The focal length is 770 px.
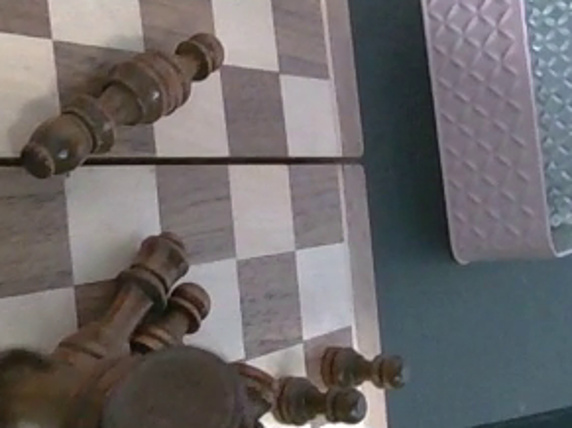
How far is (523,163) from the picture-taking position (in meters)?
0.39

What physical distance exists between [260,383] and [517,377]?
0.32 m

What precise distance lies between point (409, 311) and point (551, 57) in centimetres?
25.9

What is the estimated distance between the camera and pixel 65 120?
16.6cm

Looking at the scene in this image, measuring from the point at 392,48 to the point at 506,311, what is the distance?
18.8 cm

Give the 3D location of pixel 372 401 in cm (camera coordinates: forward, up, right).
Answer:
(28.6, -6.9, 3.1)

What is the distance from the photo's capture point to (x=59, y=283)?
0.17m

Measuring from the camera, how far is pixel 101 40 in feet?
0.63

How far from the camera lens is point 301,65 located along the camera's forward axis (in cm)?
26.5

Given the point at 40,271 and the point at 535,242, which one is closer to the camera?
the point at 40,271

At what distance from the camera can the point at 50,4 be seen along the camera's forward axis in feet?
0.59

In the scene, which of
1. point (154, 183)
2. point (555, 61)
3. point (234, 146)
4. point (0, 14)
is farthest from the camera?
point (555, 61)

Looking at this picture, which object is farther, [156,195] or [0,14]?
[156,195]

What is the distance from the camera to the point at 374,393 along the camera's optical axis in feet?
0.95

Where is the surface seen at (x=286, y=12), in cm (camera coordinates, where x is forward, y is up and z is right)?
(26.0, 6.7, 0.0)

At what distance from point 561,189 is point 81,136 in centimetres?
44.7

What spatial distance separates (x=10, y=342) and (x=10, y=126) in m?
0.05

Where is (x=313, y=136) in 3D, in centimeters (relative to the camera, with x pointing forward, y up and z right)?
(26.7, 2.6, 0.9)

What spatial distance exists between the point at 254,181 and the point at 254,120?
19mm

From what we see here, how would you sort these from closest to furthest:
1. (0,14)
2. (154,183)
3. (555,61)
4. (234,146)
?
1. (0,14)
2. (154,183)
3. (234,146)
4. (555,61)

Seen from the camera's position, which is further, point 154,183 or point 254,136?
point 254,136

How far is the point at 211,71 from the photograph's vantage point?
20.8 centimetres

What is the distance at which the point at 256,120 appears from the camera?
241mm
